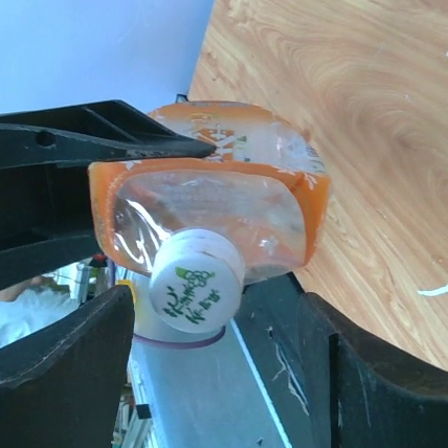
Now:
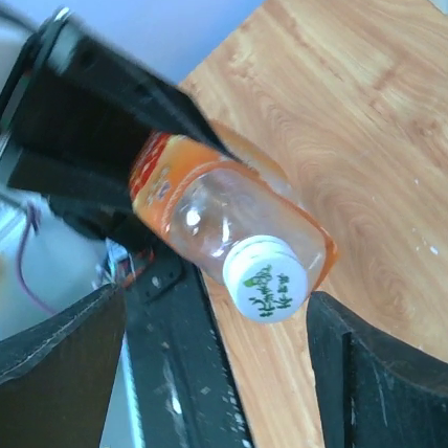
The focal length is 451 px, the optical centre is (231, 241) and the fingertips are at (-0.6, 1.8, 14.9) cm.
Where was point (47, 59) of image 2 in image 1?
out of view
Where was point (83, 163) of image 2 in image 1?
[52, 229]
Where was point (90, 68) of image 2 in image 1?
out of view
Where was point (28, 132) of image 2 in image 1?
out of view
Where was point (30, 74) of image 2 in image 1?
out of view
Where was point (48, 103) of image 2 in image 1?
out of view
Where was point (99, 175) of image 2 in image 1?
[63, 234]
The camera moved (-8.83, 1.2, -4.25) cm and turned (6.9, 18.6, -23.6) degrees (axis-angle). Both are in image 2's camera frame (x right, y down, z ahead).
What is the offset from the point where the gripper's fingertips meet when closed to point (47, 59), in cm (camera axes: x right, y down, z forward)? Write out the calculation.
Same point in image 1: out of view, so can't triangulate
Depth by eye ≈ 20.0 cm
Right of the camera ≈ -8.3 cm
Down from the camera ≈ -8.2 cm
Offset = (right, down, depth) - fingertips = (-8.3, -8.2, 20.0) - (-0.6, 1.8, 14.9) = (-7.7, -10.0, 5.1) cm
Between the fingers? no
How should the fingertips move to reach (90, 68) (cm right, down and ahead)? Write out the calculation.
Same point in image 1: out of view, so can't triangulate
Depth by eye ≈ 20.4 cm
Right of the camera = (x - centre x) × depth / focal length = (90 - 231) × 20.4 / 451 = -6.4 cm
Down from the camera = (y - centre y) × depth / focal length = (68 - 241) × 20.4 / 451 = -7.8 cm
Offset = (right, down, depth) - fingertips = (-6.4, -7.8, 20.4) - (-0.6, 1.8, 14.9) = (-5.8, -9.6, 5.5) cm
Between the fingers? no
